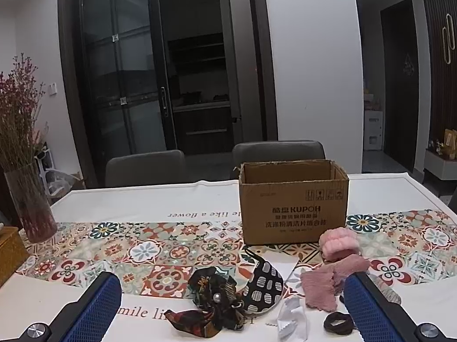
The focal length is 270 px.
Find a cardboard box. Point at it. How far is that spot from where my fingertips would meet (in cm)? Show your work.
Where the fingertips would meet: at (231, 267), depth ~ 13.1 cm
Cardboard box: at (290, 202), depth ~ 54.9 cm
Ahead = object depth - fingertip depth = 54.9 - 13.1 = 41.8 cm
Right of the fingertips ~ 12.0 cm
Down from the fingertips ~ -2.4 cm
Straight-line distance = sqrt(ahead**2 + right**2 + down**2) = sqrt(41.8**2 + 12.0**2 + (-2.4)**2) = 43.6 cm
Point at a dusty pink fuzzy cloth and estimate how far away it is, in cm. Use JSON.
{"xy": [339, 242], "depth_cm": 50.5}
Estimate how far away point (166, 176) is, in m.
1.06
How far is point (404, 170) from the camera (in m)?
2.82
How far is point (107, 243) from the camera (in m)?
0.67
